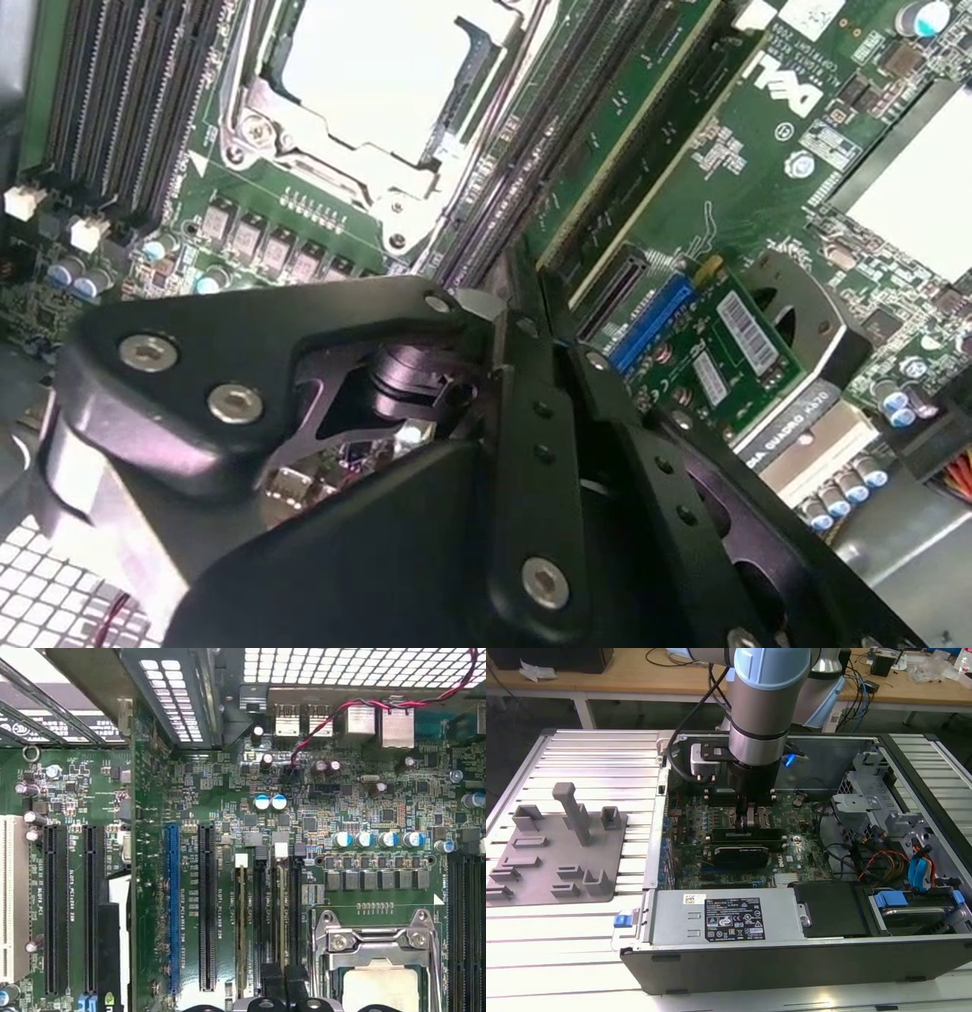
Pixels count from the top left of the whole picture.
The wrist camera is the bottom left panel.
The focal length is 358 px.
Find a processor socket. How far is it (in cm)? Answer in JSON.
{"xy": [383, 982], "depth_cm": 19.7}
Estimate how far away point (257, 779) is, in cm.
20.2
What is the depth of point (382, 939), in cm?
20.0
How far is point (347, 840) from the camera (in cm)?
19.7
